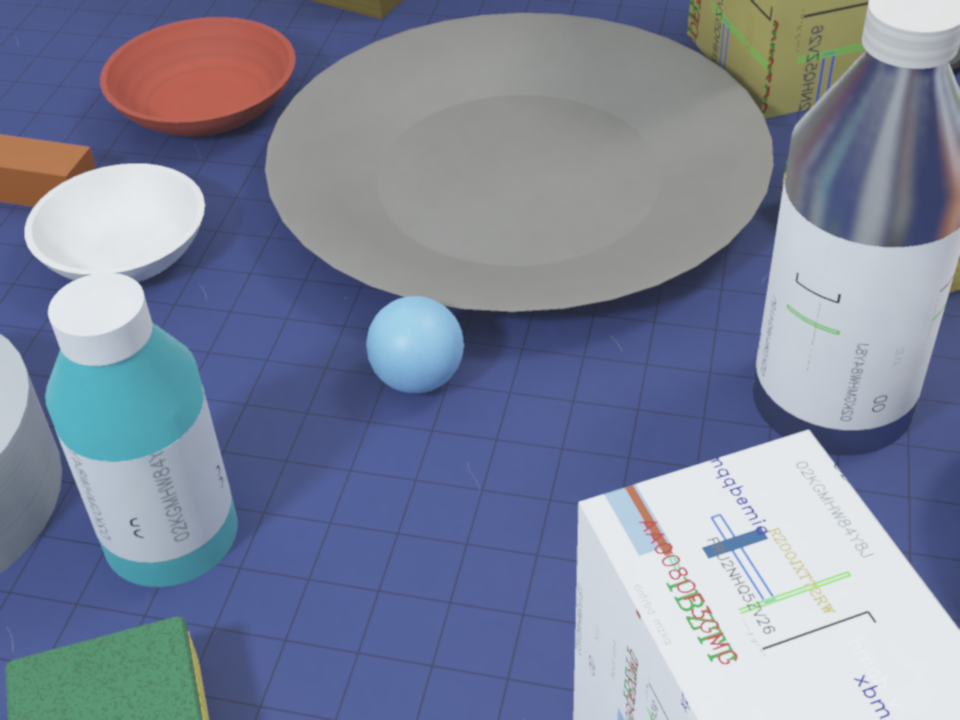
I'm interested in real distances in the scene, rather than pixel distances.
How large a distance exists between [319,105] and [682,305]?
22.1cm

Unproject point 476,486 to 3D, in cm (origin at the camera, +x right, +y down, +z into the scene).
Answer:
(-0.1, 4.9, 51.0)

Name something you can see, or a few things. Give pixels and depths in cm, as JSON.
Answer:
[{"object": "bottle", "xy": [866, 237], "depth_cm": 43.9}]

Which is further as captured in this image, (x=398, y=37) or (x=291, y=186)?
(x=398, y=37)

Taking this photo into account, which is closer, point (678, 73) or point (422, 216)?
point (422, 216)

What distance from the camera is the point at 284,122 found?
65.3cm

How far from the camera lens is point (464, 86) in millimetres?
699

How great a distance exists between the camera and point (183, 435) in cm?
44.0

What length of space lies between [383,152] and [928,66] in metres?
0.316

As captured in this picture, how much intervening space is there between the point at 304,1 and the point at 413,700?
1.582 feet

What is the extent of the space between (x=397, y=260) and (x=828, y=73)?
25.2 centimetres

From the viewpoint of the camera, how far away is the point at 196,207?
60.8 centimetres

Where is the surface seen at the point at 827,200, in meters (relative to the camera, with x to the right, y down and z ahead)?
(0.117, -0.054, 0.439)

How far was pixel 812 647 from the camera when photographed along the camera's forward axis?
0.882 ft

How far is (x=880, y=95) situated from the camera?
1.382 ft

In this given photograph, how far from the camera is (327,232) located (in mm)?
598

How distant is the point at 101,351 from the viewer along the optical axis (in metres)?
0.412

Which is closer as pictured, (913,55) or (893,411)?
(913,55)
